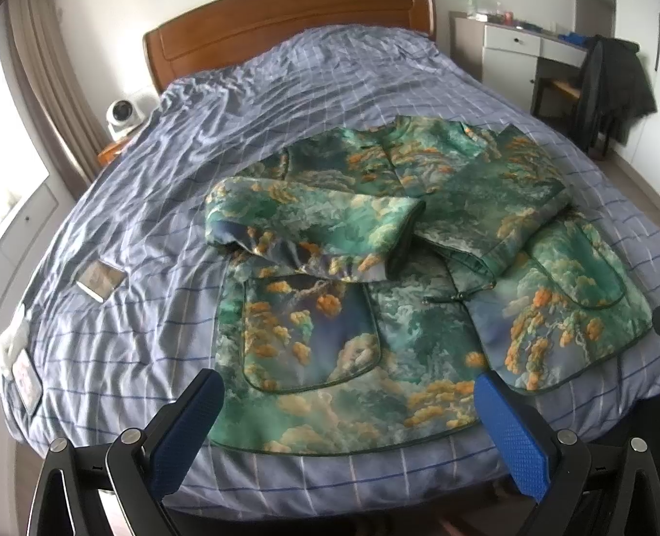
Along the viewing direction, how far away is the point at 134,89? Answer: 144.3 centimeters
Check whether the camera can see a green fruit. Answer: no
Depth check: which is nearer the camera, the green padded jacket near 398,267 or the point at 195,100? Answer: the green padded jacket near 398,267
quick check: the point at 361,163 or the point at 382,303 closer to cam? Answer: the point at 382,303
